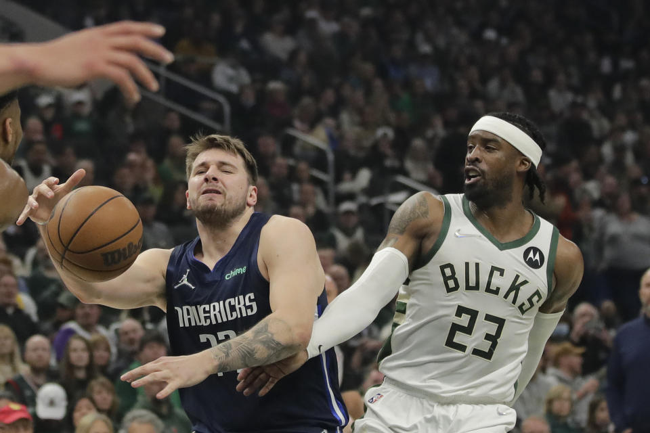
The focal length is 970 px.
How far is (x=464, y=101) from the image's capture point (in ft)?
46.6

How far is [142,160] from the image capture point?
31.9 ft

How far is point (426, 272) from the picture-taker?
4.31 m

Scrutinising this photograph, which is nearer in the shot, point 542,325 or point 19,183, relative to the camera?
point 19,183

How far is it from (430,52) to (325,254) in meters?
7.20

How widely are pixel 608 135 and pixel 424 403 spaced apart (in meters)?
11.3

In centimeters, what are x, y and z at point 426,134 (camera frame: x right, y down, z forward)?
(140, -113, 1333)

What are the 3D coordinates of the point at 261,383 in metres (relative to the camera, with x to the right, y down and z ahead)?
(-0.25, 0.67, 3.89)

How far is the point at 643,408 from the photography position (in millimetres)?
6516

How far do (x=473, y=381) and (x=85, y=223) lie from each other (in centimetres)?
179

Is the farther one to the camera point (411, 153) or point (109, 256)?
point (411, 153)

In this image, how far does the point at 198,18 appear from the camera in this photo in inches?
515

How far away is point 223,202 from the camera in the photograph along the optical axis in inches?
164

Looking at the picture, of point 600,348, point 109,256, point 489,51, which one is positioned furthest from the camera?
point 489,51

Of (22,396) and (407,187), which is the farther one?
(407,187)

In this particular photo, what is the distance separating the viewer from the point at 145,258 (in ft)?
14.3

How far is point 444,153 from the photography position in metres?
12.3

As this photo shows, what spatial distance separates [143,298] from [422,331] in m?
1.25

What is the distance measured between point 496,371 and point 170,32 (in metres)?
9.32

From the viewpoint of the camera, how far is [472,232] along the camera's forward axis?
436 centimetres

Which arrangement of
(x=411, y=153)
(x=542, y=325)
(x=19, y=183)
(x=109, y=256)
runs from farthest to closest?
1. (x=411, y=153)
2. (x=542, y=325)
3. (x=109, y=256)
4. (x=19, y=183)

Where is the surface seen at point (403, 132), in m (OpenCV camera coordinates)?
(1.06, -1.13, 13.12)

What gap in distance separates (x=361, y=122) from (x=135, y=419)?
737 centimetres
